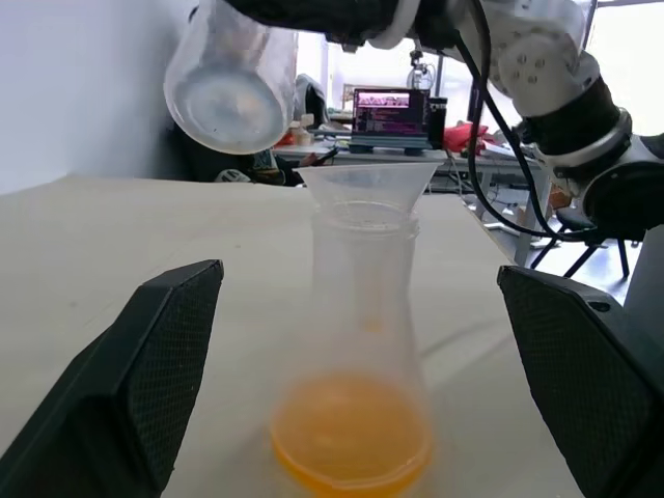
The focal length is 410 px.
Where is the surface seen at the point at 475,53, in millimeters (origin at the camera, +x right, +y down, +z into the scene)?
(89, -122, 251)

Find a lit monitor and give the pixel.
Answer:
(389,107)

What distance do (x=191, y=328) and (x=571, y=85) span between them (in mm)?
289

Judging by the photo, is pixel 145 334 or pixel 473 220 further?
pixel 473 220

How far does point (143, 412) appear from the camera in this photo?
6.2 cm

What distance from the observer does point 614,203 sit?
0.307 m

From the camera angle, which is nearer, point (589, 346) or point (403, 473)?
point (589, 346)

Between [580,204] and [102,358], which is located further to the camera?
[580,204]

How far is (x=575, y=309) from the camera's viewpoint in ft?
0.240

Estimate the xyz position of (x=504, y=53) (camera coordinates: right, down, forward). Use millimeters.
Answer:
(112, -128, 263)

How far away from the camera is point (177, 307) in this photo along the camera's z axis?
0.241 ft

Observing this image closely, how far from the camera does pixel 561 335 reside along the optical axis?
76mm

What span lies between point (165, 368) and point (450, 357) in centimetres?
27.9

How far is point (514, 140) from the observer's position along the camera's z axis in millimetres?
300

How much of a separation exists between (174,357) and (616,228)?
358mm

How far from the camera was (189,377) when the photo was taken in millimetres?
79

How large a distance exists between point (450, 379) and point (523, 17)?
24.0cm

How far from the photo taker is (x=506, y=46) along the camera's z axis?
259mm
